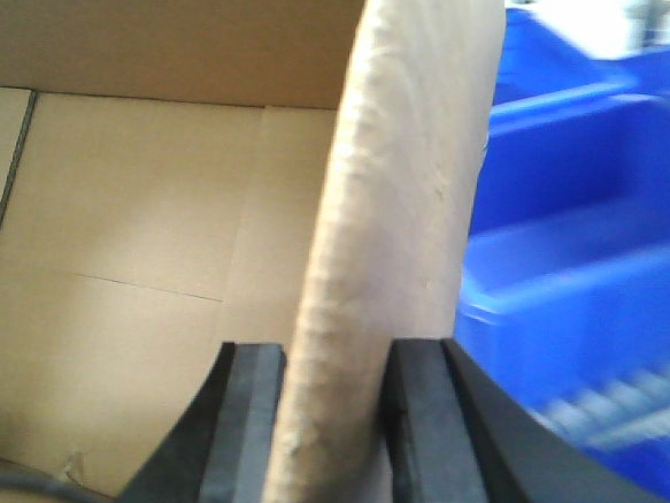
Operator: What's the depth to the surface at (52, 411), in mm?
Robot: 366 mm
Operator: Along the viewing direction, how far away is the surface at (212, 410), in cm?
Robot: 9.0 cm
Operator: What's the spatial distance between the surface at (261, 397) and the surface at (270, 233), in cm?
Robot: 26.4 cm
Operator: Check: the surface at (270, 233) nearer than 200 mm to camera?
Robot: no
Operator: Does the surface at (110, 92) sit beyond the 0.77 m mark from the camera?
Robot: no
